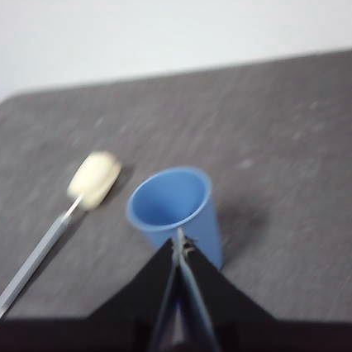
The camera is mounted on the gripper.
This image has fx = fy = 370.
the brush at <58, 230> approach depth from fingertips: 33.5 cm
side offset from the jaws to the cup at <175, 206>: Left by 0.4 cm
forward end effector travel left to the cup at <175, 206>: 24.8 cm
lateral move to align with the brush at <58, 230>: Left by 16.5 cm
